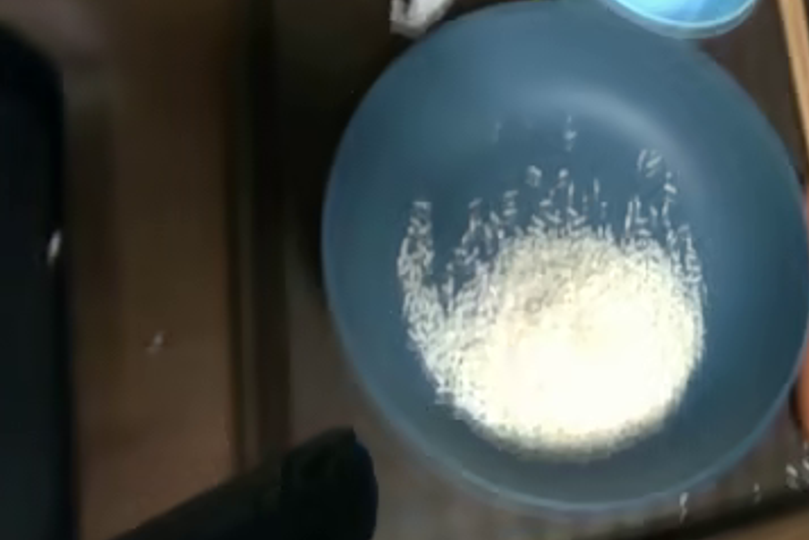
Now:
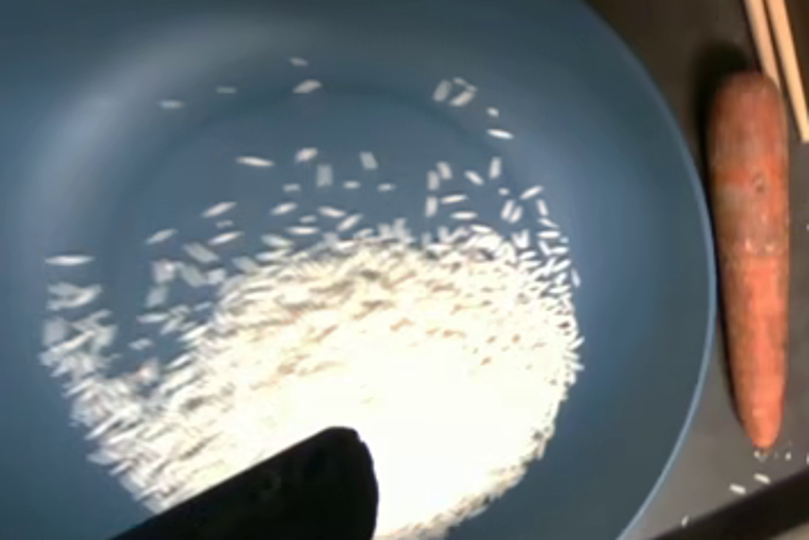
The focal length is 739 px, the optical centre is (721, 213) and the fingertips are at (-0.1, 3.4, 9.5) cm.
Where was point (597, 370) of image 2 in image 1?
[718, 352]
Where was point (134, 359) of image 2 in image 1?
[444, 276]
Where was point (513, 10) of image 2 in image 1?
[708, 110]
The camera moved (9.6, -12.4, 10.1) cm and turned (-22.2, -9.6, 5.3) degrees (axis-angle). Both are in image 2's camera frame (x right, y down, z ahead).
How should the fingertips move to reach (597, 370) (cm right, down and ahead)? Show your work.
Same point in image 1: (718, 352)
Lens distortion: small
Corrected for the turn = (718, 352) rotated by (22.2, 9.6, -5.3) degrees = (844, 55)
Shift in y = 55 - 370 = -315 px
Pixels from centre = 55 - 213 = -158 px
Depth = (focal length * move down - pixels from centre * move ahead) / shift = (739 * (-12.4) - (-158) * 10.1) / (-315) = (-9163.6 - (-1595.8)) / (-315) = -7567.8 / (-315) = 24.0 cm
Right of the camera = (x - centre x) * depth / focal length = (597 - 721) * 24.0 / 739 = -4.0 cm
Down from the camera = (y - centre y) * depth / focal length = (370 - 213) * 24.0 / 739 = 5.1 cm
From the fingertips = (right, down, depth) - fingertips = (-4.0, 5.1, 24.0) - (-0.1, 3.4, 9.5) = (-3.9, 1.7, 14.5) cm
Between the fingers? no
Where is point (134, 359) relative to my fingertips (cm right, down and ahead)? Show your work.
Same point in image 1: (444, 276)
Lens distortion: small
Corrected for the turn = (444, 276) rotated by (22.2, 9.6, -5.3) degrees = (565, 6)
Shift in x = 565 - 134 = 431 px
Pixels from centre = 565 - 721 = -156 px
Depth = (focal length * move right - pixels from centre * move ahead) / shift = (739 * 9.6 - (-156) * 10.1) / 431 = (7094.4 - (-1575.6)) / 431 = 8670 / 431 = 20.1 cm
Right of the camera ~ -16.2 cm
Down from the camera ~ 4.0 cm
From the fingertips = (right, down, depth) - fingertips = (-16.2, 4.0, 20.1) - (-0.1, 3.4, 9.5) = (-16.1, 0.6, 10.6) cm
Between the fingers? no
